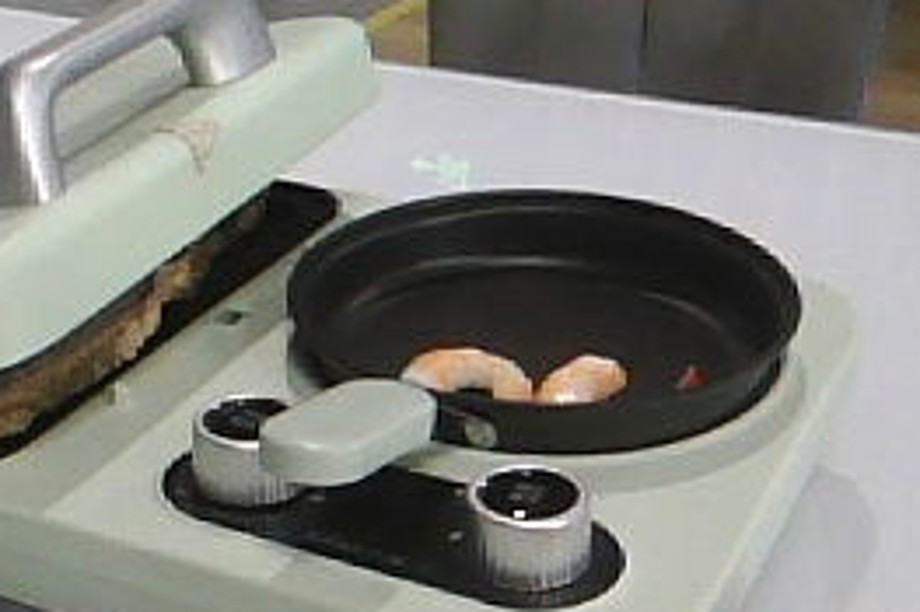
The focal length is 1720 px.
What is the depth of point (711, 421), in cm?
50.1
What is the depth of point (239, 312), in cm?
58.3
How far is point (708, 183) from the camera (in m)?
0.846
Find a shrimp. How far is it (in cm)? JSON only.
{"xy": [460, 368], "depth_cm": 53.7}
